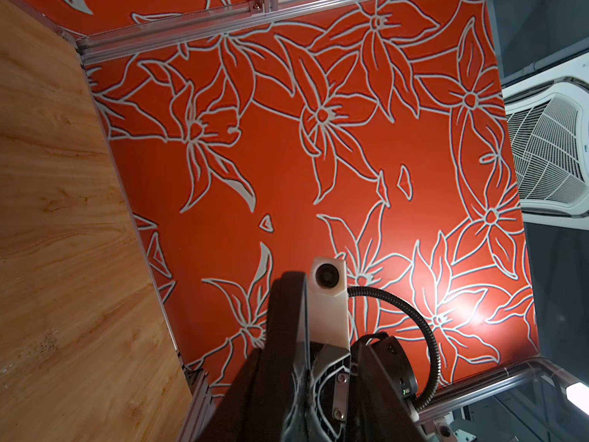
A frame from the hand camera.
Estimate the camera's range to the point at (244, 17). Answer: 56.6 centimetres.
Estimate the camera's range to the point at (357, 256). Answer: 66.2 centimetres.
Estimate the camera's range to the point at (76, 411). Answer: 32.6 centimetres.
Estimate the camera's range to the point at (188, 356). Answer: 67.3 centimetres.
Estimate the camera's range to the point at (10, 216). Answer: 30.8 centimetres.
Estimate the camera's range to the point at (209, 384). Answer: 68.3 centimetres.
